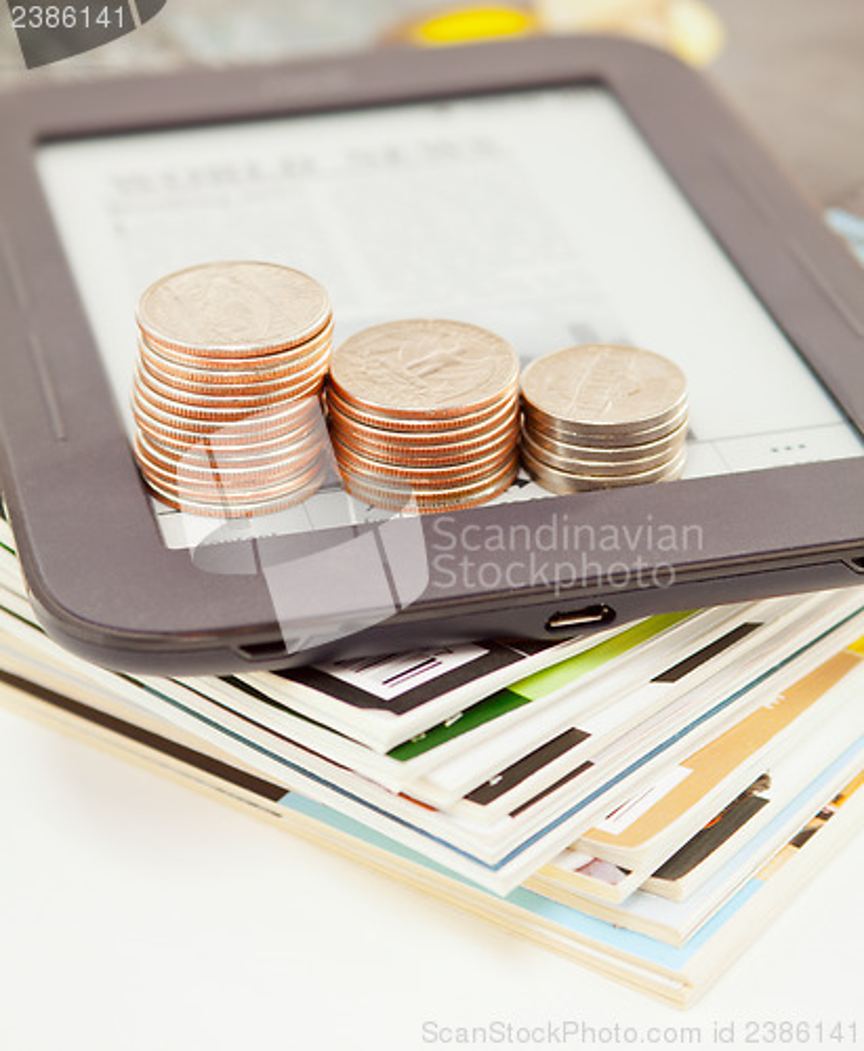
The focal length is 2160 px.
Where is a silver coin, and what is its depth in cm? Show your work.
Position in the image: (604, 436)
Edges: (526, 427), (686, 427)
Size in pixels = 686 - 526 = 160 px
Actual size ≈ 2.0 cm
Depth = focal length * actual size / size in pixels = 2160 * 2.0 / 160 = 27.0 cm
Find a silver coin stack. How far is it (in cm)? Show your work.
Position in the image: (604, 419)
Edges: (522, 425), (688, 410)
Size in pixels = sqrt((688 - 522)^2 + (425 - 410)^2) = 167 px
Actual size ≈ 2.1 cm
Depth = focal length * actual size / size in pixels = 2160 * 2.1 / 167 = 27.2 cm
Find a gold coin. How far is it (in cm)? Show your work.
Position in the image: (234, 310)
Edges: (137, 314), (331, 307)
Size in pixels = sqrt((331 - 137)^2 + (314 - 307)^2) = 194 px
Actual size ≈ 2.4 cm
Depth = focal length * actual size / size in pixels = 2160 * 2.4 / 194 = 26.7 cm
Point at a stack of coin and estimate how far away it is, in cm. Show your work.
Position in the image: (232, 387)
Edges: (225, 518), (240, 263)
Size in pixels = sqrt((240 - 225)^2 + (518 - 263)^2) = 255 px
Actual size ≈ 3.2 cm
Depth = focal length * actual size / size in pixels = 2160 * 3.2 / 255 = 27.1 cm
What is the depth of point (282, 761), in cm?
26.9
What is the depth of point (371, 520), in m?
0.27
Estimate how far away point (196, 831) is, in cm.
27.2
